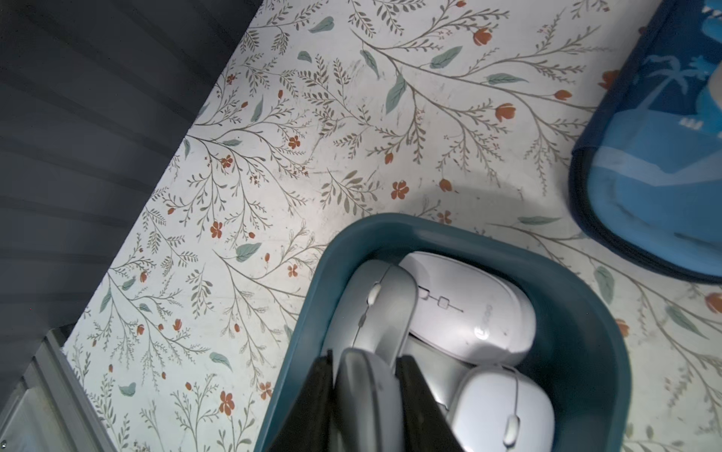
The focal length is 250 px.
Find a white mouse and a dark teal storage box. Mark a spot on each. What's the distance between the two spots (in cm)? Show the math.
White mouse: pixel (475, 319), depth ≈ 16.0 cm
Dark teal storage box: pixel (577, 361), depth ≈ 13.6 cm
Gap across the image ≈ 4.6 cm
Depth gap = 16.0 - 13.6 = 2.4 cm
Total distance = √(gap across the image² + depth gap²) = √(4.6² + 2.4²) = 5.2 cm
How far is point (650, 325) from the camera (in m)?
0.160
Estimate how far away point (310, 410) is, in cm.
6.2
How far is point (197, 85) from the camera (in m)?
0.352
